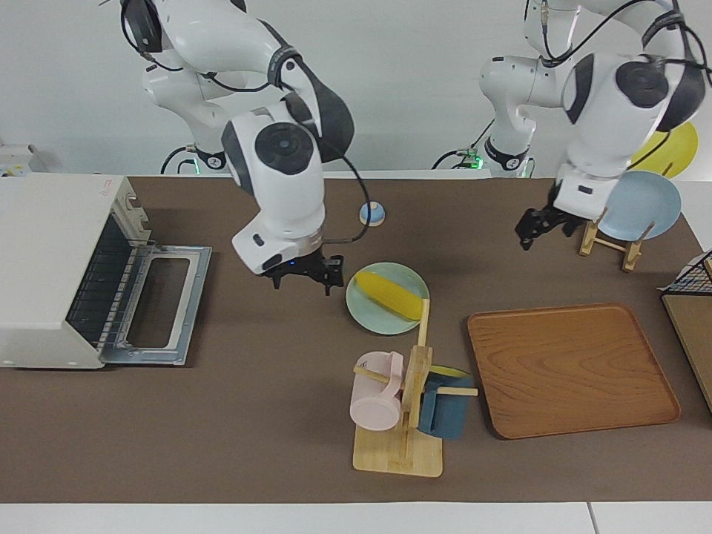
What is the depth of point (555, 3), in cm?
96.9
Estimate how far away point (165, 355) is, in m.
0.894
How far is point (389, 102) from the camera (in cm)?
177.7
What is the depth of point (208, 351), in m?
0.944
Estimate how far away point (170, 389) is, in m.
0.895
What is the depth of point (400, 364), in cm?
70.0
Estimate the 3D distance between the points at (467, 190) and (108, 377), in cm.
94.9
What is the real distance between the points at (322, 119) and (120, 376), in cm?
66.7
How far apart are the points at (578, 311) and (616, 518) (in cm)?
40.2
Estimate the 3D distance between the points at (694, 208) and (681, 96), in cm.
73.8
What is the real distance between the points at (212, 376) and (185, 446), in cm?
13.7
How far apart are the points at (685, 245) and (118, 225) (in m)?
1.336
